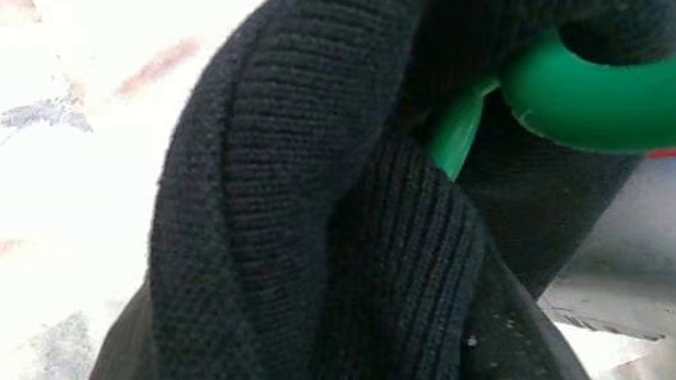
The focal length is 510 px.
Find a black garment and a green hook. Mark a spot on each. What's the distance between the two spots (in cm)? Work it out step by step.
Black garment: pixel (337, 334), depth ≈ 6.7 cm
Green hook: pixel (578, 103), depth ≈ 5.8 cm
Gap in the image plane ≈ 3.9 cm
Depth gap = 6.7 − 5.8 = 0.9 cm
Distance = √(gap in the image plane² + depth gap²) = √(3.9² + 0.9²) = 4.0 cm
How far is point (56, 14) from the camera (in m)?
0.894
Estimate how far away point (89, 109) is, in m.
0.842
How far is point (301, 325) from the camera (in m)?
0.060
